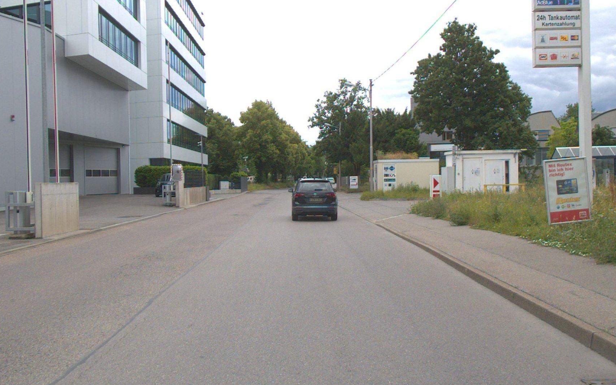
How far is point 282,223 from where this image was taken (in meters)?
21.4

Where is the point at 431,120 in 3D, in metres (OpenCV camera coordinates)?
(10.77, -6.01, 50.75)

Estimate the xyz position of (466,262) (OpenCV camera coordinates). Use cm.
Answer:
(273, 115, 1008)

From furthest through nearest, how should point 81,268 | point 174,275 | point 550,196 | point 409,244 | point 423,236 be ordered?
point 423,236, point 409,244, point 550,196, point 81,268, point 174,275

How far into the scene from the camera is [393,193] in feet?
136

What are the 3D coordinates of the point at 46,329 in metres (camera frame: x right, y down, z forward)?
(-2.75, 1.37, 6.11)

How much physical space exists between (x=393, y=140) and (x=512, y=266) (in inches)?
2078

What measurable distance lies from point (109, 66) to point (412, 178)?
938 inches

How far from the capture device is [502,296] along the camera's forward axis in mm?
7780

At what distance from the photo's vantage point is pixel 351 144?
65.5 metres

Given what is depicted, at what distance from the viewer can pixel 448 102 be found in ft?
164

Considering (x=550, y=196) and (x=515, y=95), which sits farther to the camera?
(x=515, y=95)

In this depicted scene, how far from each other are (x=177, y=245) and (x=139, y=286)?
585 cm

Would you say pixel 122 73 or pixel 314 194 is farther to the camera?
pixel 122 73

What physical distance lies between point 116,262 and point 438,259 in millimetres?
6226

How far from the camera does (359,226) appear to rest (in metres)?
19.4

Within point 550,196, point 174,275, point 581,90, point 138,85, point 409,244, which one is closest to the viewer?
point 174,275

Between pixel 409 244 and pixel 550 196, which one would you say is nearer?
pixel 550 196

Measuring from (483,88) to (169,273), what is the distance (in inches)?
1750

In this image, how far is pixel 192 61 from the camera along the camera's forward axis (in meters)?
67.7

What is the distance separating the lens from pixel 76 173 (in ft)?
137

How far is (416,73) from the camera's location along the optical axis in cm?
5134

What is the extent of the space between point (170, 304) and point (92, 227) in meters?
13.1
